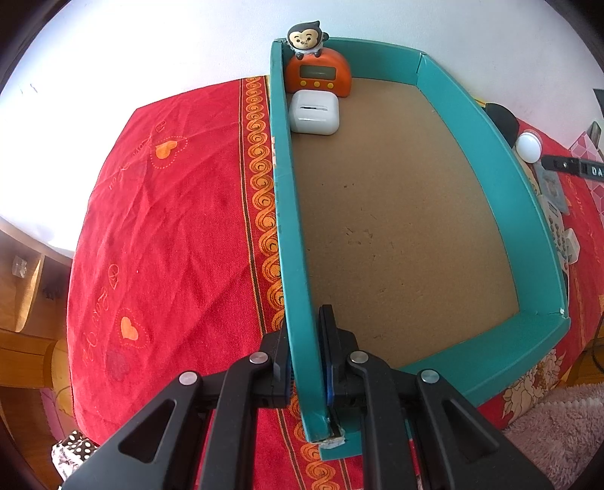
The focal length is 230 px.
**How far do you reckon the brown floor seen at column 434, row 239 is from pixel column 337, row 287? No need to be exact. Tell me briefly.**
About 9 centimetres.

**If I'm looking through this camera, how far away is the white rounded plastic case seen at column 314, row 118? No need to be exact. Tell me briefly.**
18 centimetres, roughly.

**Compared to pixel column 268, row 358, how much farther from the lens is pixel column 337, row 287? No need to be exact. Tell me briefly.**
8 centimetres farther.

**How far back from the lens is the red patterned cloth seen at column 170, row 226? No need to be exact. Tell me briefly.**
17 centimetres or so.

